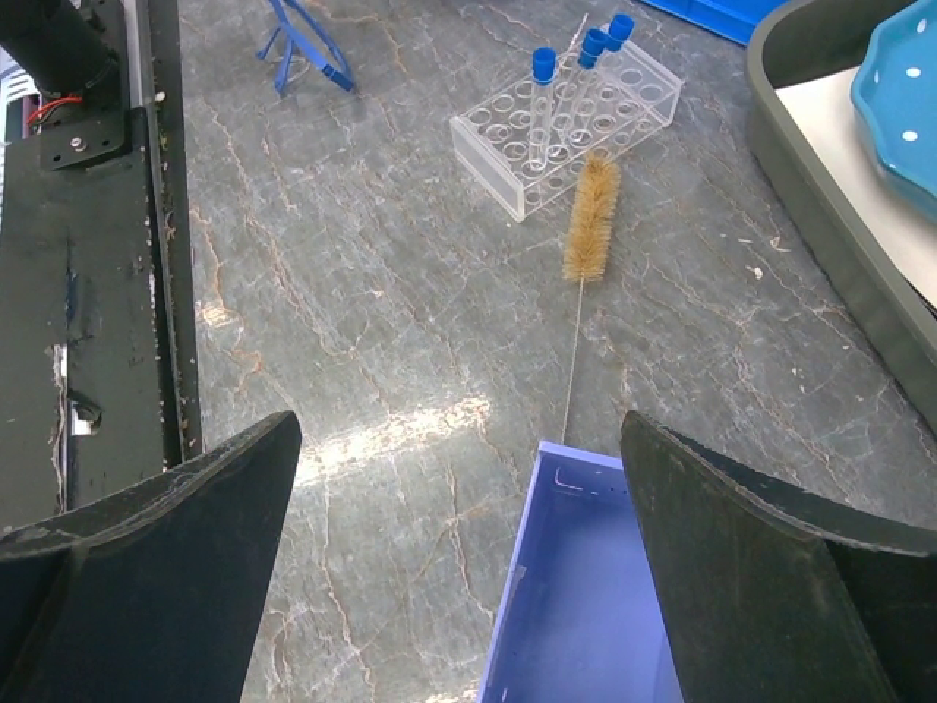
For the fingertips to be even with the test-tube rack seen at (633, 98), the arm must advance 29cm.
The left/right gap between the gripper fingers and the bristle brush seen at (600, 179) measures 9cm to the right.
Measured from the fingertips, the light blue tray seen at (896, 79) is 35cm away.
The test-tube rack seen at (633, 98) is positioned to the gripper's right.
